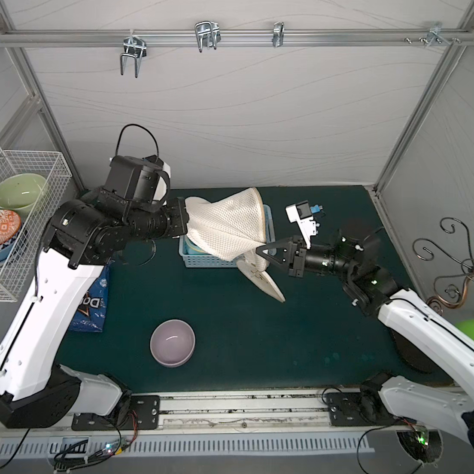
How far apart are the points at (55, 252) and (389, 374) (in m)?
0.704
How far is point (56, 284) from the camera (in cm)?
38.0
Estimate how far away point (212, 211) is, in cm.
66.0
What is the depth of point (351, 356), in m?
0.834
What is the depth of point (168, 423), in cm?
73.8
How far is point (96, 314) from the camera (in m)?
0.890
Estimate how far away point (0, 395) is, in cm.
36.9
